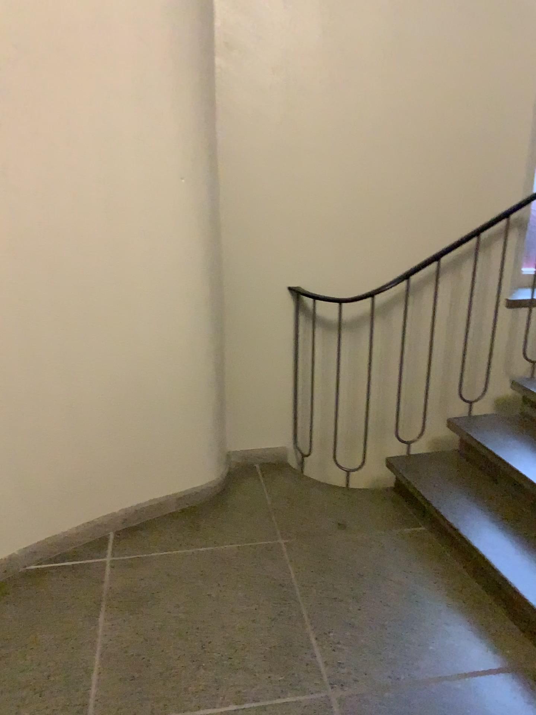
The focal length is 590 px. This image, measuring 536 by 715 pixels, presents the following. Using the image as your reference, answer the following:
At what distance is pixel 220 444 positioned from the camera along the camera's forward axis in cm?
288

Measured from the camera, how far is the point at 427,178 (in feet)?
9.02

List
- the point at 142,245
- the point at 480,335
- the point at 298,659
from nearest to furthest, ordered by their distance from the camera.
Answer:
1. the point at 298,659
2. the point at 142,245
3. the point at 480,335

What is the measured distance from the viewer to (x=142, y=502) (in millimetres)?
2521

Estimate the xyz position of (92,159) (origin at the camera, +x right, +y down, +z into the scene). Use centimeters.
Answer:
(-61, -66, 205)

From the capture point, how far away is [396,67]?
8.43ft

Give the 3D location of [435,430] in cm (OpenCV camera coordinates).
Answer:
(91, 43, 319)

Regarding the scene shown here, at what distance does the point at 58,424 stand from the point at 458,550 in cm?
159

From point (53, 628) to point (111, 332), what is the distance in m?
1.03

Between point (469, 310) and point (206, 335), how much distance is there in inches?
54.4

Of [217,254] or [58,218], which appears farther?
[217,254]

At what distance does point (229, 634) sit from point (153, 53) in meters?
1.98

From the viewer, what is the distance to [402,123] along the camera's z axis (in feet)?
8.68

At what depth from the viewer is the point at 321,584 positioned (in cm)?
214

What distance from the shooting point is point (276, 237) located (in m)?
2.70

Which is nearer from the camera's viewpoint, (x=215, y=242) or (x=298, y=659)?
(x=298, y=659)

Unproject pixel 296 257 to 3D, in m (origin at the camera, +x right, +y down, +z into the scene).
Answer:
(0.14, -0.43, 2.75)

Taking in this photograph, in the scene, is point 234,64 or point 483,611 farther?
point 234,64

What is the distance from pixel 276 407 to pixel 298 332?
0.40m

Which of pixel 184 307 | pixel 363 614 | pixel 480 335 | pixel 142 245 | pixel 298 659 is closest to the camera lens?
pixel 298 659

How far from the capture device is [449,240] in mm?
2865

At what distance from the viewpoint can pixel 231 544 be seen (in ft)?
7.72

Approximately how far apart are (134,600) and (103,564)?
0.25 meters
